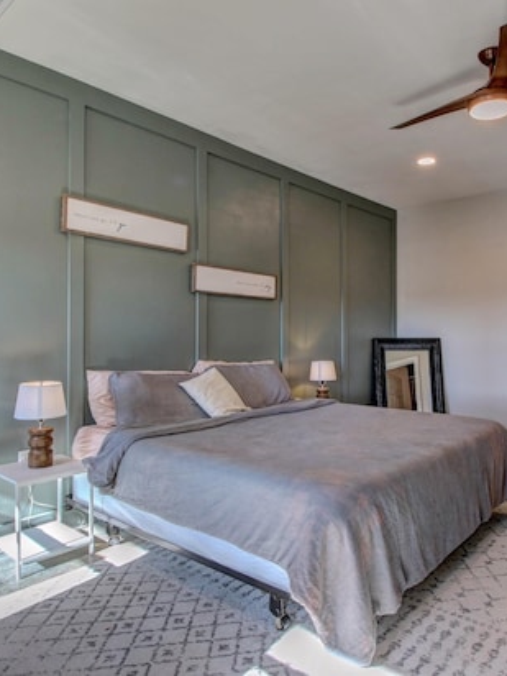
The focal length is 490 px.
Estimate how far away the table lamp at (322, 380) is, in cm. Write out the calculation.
Opposite edges: (323, 359), (323, 398)
True size ≈ 37.3 cm
Size in the image = 398 - 359 = 39 px
Distance from the camera = focal length × true size / size in the image = 490 × 37.3 / 39 = 468.6 cm
